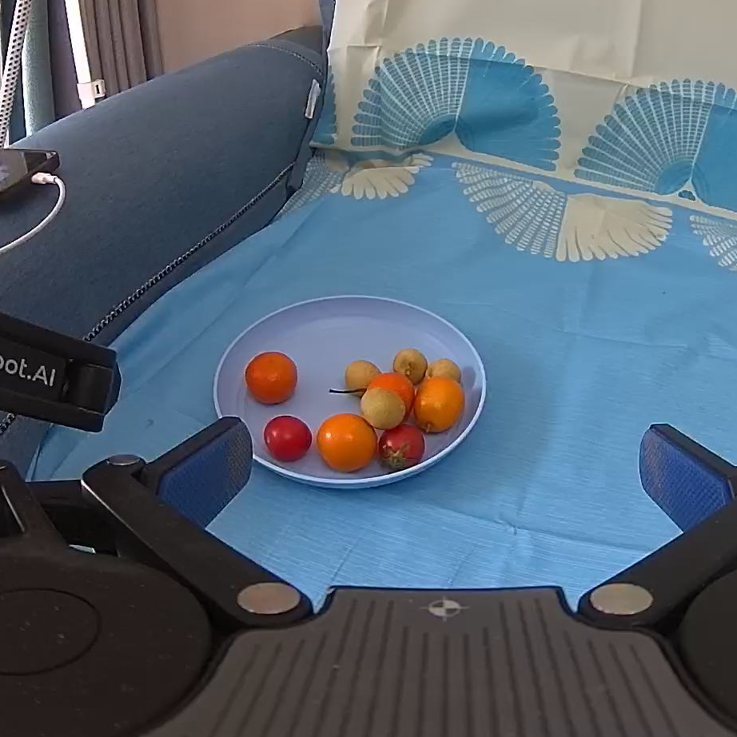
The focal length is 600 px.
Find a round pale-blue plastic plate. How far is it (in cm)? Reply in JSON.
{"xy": [322, 335], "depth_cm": 47.4}
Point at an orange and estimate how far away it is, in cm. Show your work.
Location: (344, 440)
Opposite edges: (316, 442), (376, 442)
Size in pixels = 376 − 316 = 60 px
Actual size ≈ 3.8 cm
Depth = focal length × actual size ÷ size in pixels = 600 × 3.8 ÷ 60 = 38.0 cm
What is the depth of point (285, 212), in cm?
69.9
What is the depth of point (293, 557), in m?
0.314
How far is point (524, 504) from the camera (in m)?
0.356
